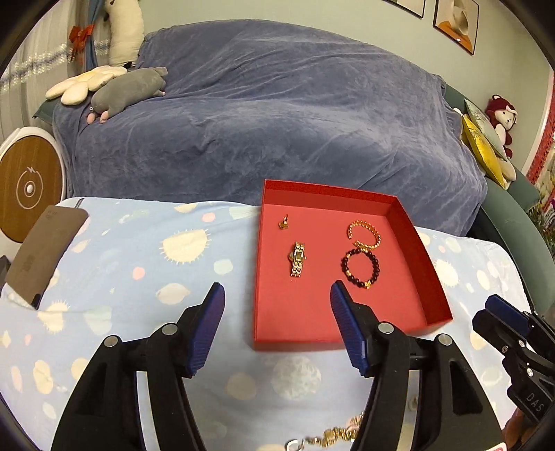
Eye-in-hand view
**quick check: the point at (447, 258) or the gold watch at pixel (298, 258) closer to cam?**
the gold watch at pixel (298, 258)

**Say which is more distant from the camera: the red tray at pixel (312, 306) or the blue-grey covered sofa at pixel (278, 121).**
the blue-grey covered sofa

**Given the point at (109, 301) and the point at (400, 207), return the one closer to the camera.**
the point at (109, 301)

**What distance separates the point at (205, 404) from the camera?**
around 14.8 cm

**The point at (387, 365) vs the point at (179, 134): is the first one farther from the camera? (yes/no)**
no

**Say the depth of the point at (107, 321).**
around 17.7 cm

